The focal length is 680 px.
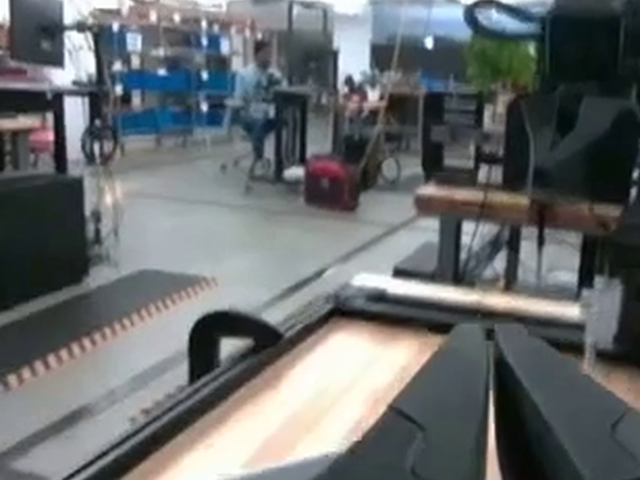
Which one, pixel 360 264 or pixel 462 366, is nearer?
pixel 462 366

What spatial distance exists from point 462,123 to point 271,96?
18.674 ft

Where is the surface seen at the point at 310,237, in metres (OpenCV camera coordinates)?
(-0.048, -0.014, 4.698)

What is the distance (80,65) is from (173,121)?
169.7 centimetres

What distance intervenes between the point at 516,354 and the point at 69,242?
3.774 metres

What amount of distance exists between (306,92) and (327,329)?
5.276 metres

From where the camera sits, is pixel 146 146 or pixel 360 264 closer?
pixel 360 264

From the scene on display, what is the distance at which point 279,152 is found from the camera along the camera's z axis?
19.597 ft

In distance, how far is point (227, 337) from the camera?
0.727m

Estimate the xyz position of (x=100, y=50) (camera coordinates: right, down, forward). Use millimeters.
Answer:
(-1314, -1157, 4370)

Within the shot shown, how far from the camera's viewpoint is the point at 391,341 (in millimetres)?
772

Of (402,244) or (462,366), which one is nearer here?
(462,366)

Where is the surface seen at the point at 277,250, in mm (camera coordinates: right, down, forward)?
(-254, 66, 4401)

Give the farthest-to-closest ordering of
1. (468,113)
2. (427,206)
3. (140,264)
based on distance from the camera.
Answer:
(140,264), (427,206), (468,113)

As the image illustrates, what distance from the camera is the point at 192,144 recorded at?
20.269 ft

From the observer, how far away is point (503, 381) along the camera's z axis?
0.085 m

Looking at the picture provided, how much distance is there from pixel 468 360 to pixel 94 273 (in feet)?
13.203

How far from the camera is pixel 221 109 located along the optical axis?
6068 millimetres

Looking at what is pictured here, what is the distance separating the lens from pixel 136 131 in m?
5.944

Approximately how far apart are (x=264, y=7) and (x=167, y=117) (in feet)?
4.089

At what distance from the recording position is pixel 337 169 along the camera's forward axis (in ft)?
17.709

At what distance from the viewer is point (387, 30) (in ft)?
18.439

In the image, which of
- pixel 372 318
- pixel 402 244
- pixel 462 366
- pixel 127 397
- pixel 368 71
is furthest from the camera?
pixel 368 71
